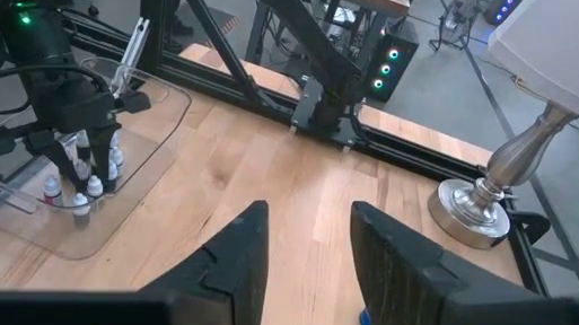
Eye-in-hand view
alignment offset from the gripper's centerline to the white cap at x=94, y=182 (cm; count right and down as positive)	[-22.4, 12.2]
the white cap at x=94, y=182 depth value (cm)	44.3
